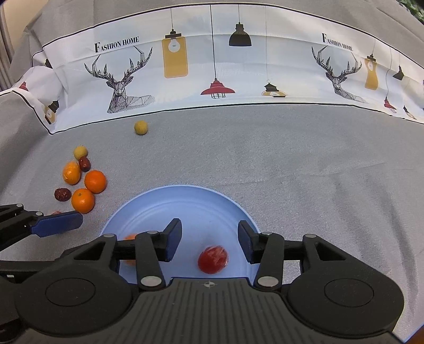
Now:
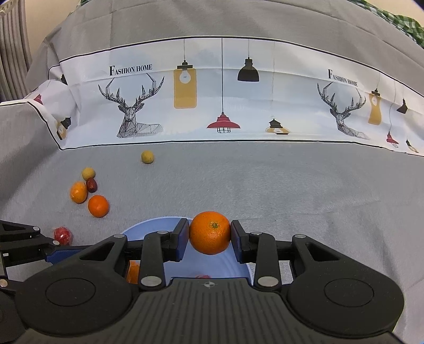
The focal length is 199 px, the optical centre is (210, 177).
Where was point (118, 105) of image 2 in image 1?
[106, 81]
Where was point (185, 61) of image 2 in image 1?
[173, 30]
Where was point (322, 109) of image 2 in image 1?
[318, 73]
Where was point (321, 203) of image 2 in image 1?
[326, 163]
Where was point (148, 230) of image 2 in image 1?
[148, 202]
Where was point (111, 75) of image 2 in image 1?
[97, 52]
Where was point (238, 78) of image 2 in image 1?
[230, 44]
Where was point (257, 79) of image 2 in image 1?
[249, 44]
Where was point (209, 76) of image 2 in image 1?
[199, 43]
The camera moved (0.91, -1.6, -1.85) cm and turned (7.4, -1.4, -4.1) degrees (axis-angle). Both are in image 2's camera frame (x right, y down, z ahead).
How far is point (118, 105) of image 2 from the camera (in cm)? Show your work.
In image 1: (106, 81)
Lens distortion: too large to triangulate
Estimated depth ~ 49.7 cm
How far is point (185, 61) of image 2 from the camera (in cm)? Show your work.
In image 1: (173, 30)
Lens distortion: too large to triangulate
Estimated depth ~ 45.7 cm
